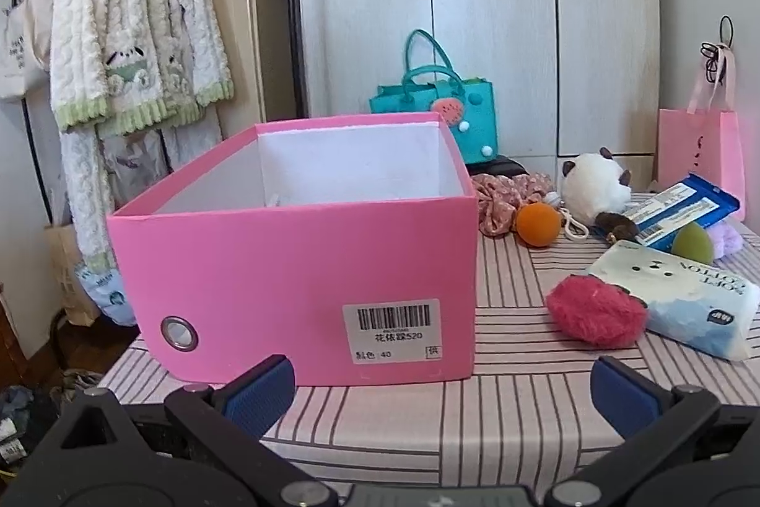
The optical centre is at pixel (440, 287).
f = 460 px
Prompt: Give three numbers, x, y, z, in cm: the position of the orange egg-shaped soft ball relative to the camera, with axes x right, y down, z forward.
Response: (8.7, -2.9, 40.8)

